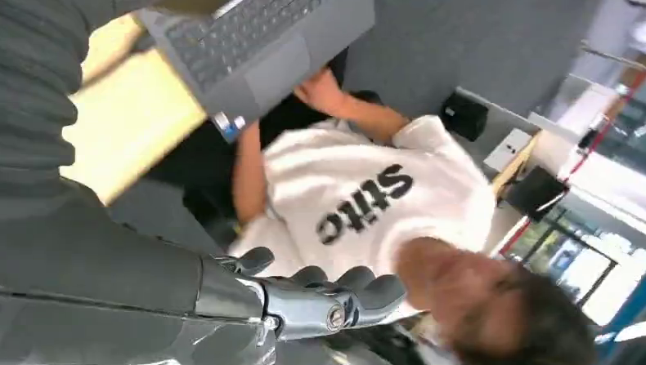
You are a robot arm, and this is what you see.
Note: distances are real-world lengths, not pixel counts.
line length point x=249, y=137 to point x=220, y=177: 0.165 meters
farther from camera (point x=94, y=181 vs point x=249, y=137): Point x=249, y=137
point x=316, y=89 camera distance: 0.700 meters
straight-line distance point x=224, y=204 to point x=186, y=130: 0.347 meters
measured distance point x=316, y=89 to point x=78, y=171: 0.430 meters
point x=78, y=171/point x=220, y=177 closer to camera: Point x=78, y=171
